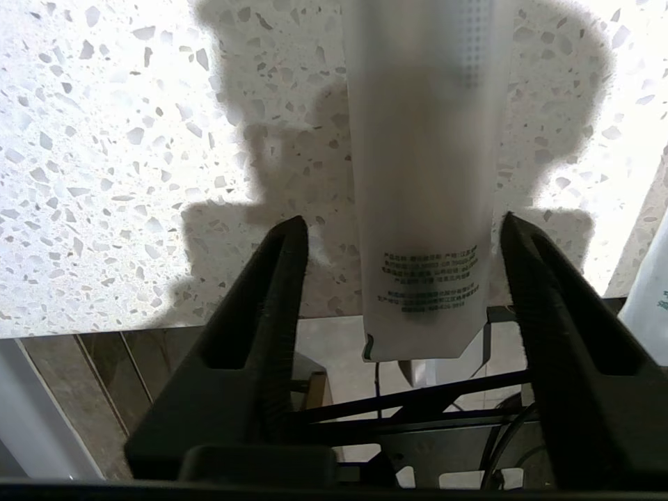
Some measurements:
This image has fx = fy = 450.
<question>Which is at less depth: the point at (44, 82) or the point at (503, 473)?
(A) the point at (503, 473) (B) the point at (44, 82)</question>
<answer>B</answer>
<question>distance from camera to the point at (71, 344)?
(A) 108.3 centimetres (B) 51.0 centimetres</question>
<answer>B</answer>
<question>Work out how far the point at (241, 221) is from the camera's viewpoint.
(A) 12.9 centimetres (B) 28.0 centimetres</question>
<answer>A</answer>
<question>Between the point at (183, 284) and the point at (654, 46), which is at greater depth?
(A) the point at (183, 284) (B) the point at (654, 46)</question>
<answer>A</answer>
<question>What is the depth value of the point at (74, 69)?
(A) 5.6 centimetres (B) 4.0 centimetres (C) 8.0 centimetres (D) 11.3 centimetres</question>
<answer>D</answer>
